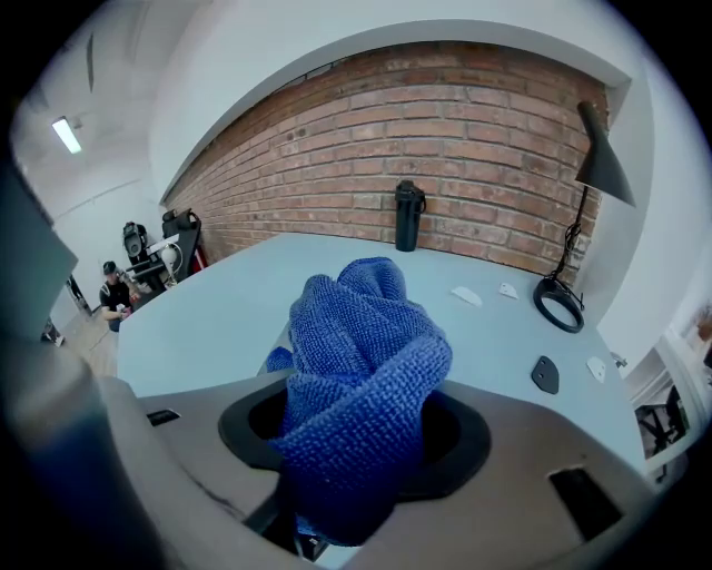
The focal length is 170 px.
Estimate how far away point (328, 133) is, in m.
0.488
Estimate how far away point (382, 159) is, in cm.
46.8
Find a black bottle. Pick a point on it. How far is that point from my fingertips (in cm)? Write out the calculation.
Where the fingertips would meet: pixel (345, 362), depth ≈ 10.7 cm
Black bottle: pixel (408, 217), depth ≈ 46.5 cm
Ahead = object depth - fingertip depth = 46.5 - 10.7 = 35.8 cm
Right of the fingertips ≈ 16.3 cm
Down from the fingertips ≈ -24.9 cm
Distance = sqrt(ahead^2 + right^2 + down^2) = sqrt(35.8^2 + 16.3^2 + (-24.9)^2) = 46.6 cm
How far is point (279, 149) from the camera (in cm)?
60.6
